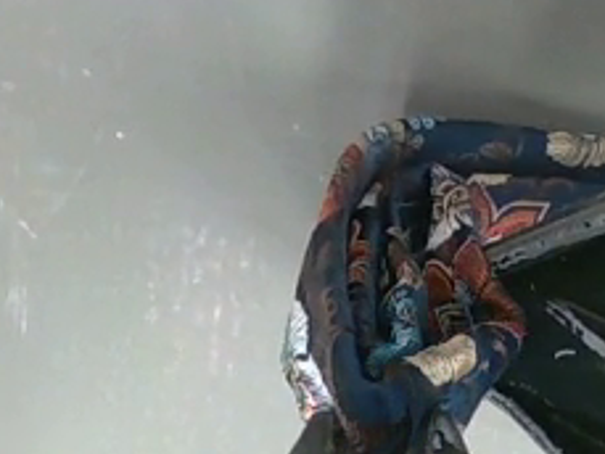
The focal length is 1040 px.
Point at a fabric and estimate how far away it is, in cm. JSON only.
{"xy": [402, 325], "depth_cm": 14.3}
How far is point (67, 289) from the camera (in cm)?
21.3
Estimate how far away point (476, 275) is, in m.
0.158
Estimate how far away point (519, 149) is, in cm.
18.4
